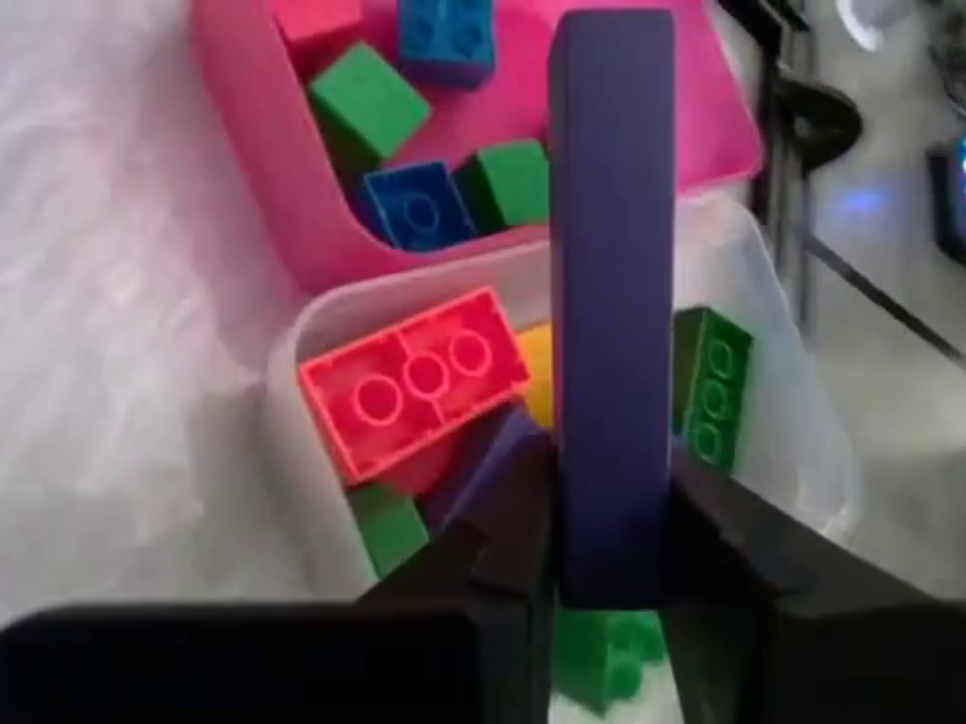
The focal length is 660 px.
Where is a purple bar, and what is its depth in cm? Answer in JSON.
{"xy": [612, 43], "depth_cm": 7.6}
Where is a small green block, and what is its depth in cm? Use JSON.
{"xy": [371, 109], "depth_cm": 20.2}
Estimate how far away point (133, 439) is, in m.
0.18
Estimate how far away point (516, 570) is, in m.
0.06
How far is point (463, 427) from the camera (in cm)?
18.1
